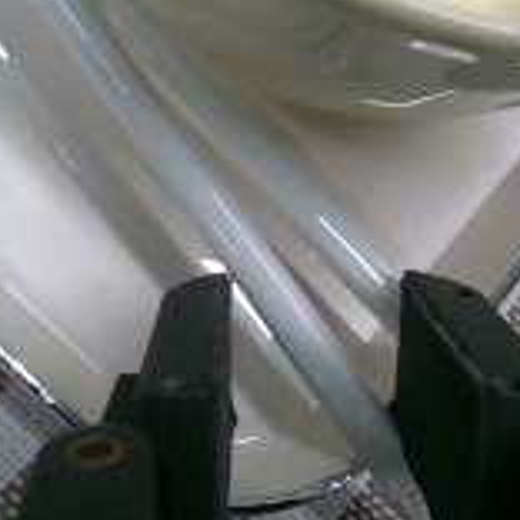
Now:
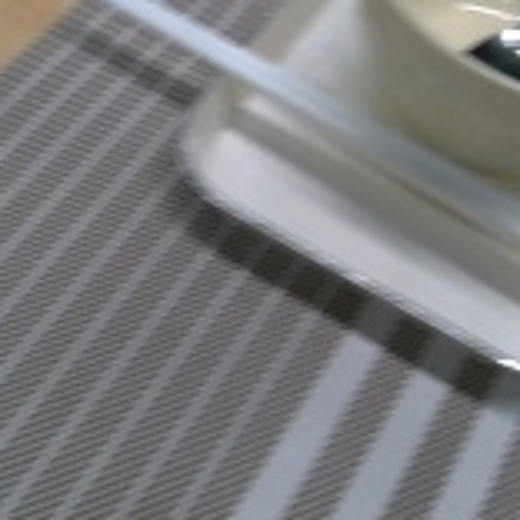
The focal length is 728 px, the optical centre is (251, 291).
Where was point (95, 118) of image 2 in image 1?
out of view
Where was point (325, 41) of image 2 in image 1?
out of view
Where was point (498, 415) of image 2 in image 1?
hidden
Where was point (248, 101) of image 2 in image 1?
out of view
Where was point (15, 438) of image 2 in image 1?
out of view
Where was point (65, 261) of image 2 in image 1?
out of view
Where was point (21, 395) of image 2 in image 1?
out of view
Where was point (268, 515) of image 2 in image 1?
out of view
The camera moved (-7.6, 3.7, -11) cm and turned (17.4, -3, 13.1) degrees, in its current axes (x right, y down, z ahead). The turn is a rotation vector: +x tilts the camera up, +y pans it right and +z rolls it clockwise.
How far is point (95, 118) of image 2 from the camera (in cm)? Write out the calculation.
In image 1: out of view, so can't triangulate
Estimated depth ≈ 25.0 cm
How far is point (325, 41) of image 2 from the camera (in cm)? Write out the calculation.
In image 1: out of view, so can't triangulate
Estimated depth ≈ 27.1 cm
